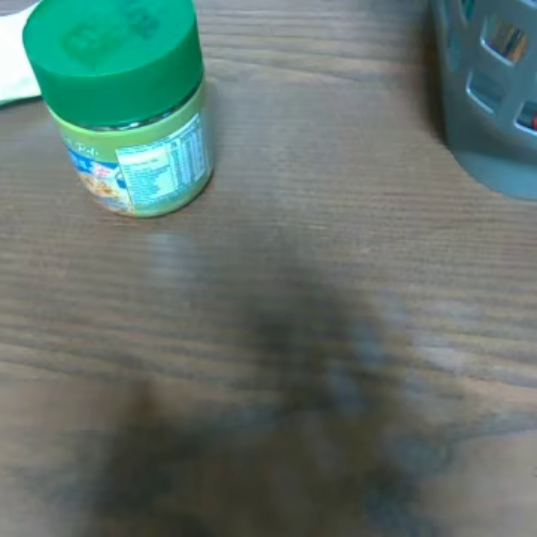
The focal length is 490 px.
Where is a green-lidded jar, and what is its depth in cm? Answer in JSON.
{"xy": [114, 49], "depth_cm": 17.5}
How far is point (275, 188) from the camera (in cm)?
24.0
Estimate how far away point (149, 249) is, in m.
0.227
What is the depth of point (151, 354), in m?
0.200
